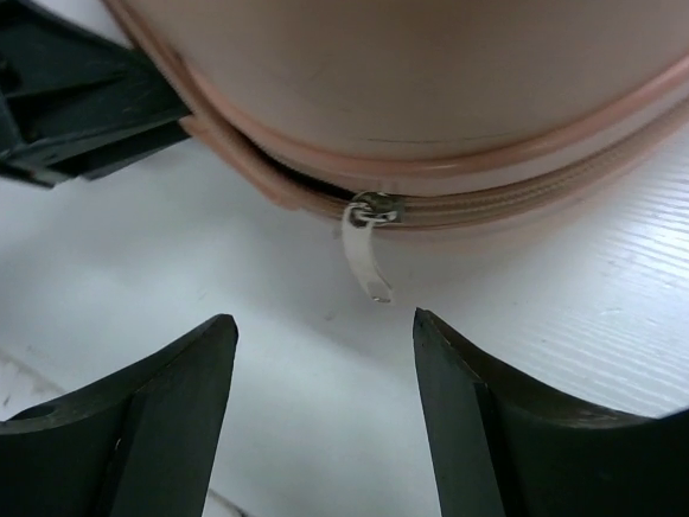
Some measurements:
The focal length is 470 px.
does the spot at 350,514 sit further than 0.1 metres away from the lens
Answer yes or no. yes
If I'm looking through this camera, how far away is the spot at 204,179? roughly 0.298 metres
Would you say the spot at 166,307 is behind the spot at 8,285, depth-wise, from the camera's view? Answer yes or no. no
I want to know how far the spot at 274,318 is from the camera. roughly 0.265 metres
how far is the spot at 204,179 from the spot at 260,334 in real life roughly 0.107 metres
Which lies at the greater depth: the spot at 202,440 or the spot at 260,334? the spot at 260,334
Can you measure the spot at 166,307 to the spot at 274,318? roughly 0.076 metres
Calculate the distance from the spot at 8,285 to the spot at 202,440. roughly 0.313 metres
